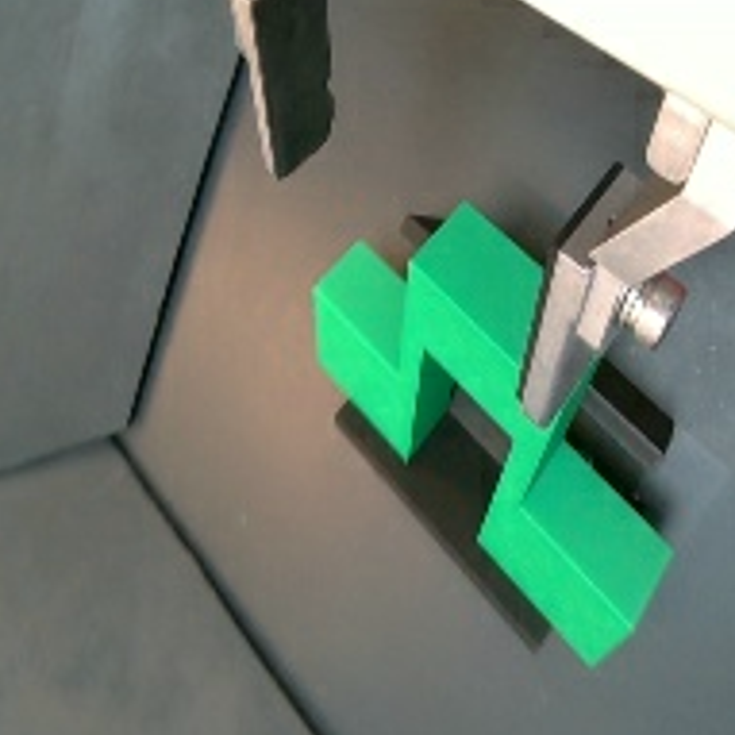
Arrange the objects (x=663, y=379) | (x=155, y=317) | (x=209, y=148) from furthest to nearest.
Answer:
(x=155, y=317) → (x=209, y=148) → (x=663, y=379)

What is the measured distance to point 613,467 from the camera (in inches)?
10.03

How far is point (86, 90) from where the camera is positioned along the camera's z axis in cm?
33.6

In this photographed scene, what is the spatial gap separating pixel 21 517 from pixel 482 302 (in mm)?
364

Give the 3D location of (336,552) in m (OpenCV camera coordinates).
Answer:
(-0.017, 0.079, 0.343)

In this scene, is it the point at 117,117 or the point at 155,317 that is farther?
the point at 155,317

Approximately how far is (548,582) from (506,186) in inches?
5.22

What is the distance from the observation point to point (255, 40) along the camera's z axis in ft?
0.458

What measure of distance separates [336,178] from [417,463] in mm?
123

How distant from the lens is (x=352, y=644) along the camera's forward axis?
0.344 m

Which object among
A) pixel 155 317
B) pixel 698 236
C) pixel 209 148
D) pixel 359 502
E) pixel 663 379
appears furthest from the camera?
pixel 155 317

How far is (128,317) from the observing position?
0.389m

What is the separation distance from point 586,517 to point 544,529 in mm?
17

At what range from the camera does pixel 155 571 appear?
39.6 centimetres

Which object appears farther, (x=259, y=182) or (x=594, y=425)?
(x=259, y=182)

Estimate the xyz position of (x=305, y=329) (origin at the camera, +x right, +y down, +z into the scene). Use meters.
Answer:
(-0.035, -0.016, 0.340)

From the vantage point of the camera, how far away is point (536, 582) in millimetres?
242

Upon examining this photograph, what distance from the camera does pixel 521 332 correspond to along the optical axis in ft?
0.617

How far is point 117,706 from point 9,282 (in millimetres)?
205

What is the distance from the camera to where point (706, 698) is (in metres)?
0.249

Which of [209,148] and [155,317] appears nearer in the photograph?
[209,148]

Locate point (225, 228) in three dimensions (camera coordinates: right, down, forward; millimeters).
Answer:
(-86, -63, 365)

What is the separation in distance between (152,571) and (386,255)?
0.226 metres
